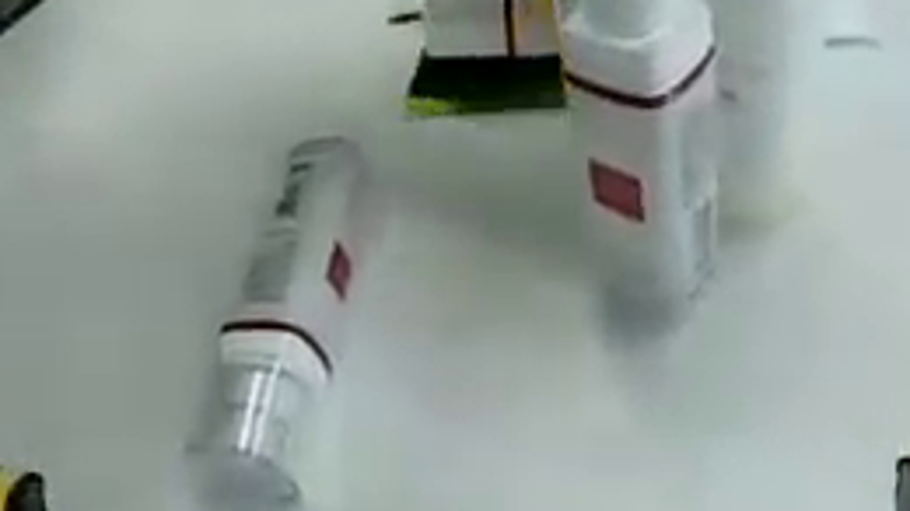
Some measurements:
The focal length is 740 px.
Tap the white squeeze tube located at (285, 327) on its side farthest from the small white bottle located at (635, 19). Does it scoot left or right as the camera sees it?
A. right B. left
A
Pushing a blind up over this picture from the bottom, which disappears first: the small white bottle located at (635, 19) or the white squeeze tube located at (285, 327)?
A. the white squeeze tube B. the small white bottle
A
Which way, leftward or rightward in the camera's view, must the white squeeze tube located at (285, 327) be slid to knock into the small white bottle located at (635, 19)?
A. rightward B. leftward
A
